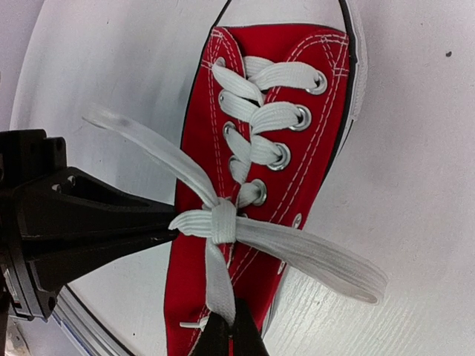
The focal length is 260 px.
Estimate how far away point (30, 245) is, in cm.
9.3
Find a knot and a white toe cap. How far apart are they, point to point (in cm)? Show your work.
Knot: at (223, 213), depth ≈ 9.2 cm
White toe cap: at (243, 12), depth ≈ 10.3 cm
Gap across the image ≈ 9.1 cm
Depth gap = 10.3 - 9.2 = 1.1 cm
Straight-line distance = √(gap across the image² + depth gap²) = √(9.1² + 1.1²) = 9.2 cm
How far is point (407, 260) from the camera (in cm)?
11.0
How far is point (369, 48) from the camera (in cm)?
11.4
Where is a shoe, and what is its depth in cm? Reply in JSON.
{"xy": [276, 99], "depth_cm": 9.2}
